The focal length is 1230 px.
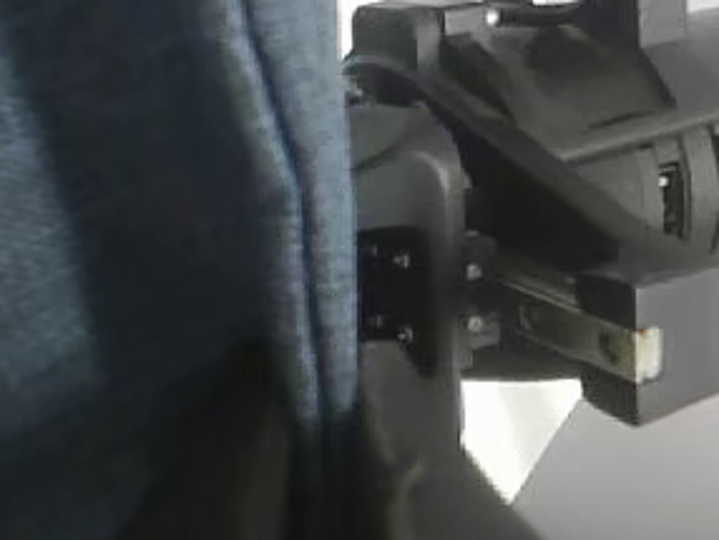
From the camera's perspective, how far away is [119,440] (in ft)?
0.35

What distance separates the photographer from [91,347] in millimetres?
102

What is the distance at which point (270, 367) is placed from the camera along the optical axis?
103 mm

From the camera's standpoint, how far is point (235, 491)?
0.09 metres

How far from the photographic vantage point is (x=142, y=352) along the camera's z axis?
0.339ft

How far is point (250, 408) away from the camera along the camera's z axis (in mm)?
102

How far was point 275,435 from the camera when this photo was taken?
0.321 ft

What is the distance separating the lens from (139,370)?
0.10 m
